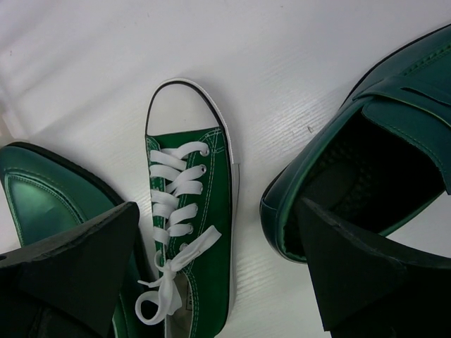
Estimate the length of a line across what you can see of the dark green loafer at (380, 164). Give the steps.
Real span ≈ 9.4 cm
Edge pixels: (341, 107), (416, 215)
Span in pixels = √((416 - 341)² + (215 - 107)²) = 131 px
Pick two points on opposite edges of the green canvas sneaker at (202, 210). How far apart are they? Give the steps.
Real span ≈ 7.8 cm
Edge pixels: (152, 207), (235, 212)
Span in pixels = √((235 - 152)² + (212 - 207)²) = 83 px
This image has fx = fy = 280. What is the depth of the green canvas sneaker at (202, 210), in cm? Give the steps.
Distance from the camera = focal length × real span / span in pixels = 280 × 7.8 / 83 = 26.3 cm
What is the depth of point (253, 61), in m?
0.28
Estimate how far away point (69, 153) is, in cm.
32.3
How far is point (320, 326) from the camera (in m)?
0.28
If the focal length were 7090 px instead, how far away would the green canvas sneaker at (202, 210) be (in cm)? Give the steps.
Distance from the camera = focal length × real span / span in pixels = 7090 × 7.8 / 83 = 666.3 cm
